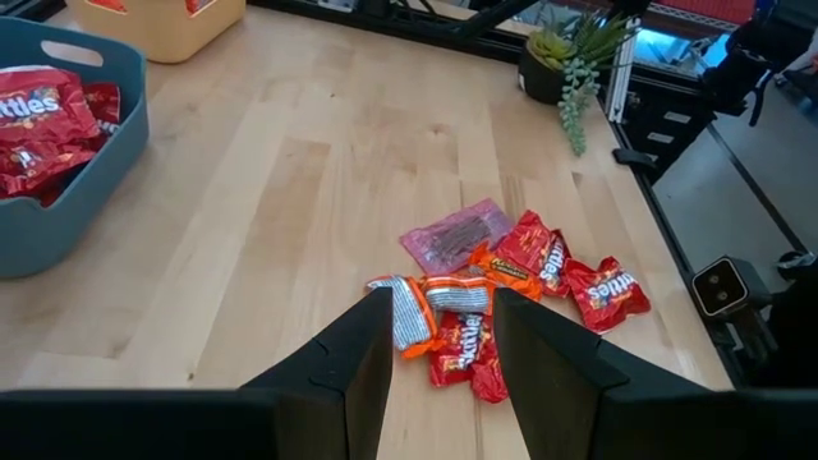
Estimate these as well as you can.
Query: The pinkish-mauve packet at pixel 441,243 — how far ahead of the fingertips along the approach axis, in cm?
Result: Around 25.7 centimeters
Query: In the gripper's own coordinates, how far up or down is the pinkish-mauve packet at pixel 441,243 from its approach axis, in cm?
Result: Down: 8.1 centimeters
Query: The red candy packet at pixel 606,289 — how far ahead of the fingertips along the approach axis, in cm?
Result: Around 22.8 centimeters
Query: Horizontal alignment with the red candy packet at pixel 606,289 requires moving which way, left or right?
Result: Right
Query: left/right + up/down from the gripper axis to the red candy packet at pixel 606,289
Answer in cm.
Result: Right: 15.9 centimeters / down: 11.3 centimeters
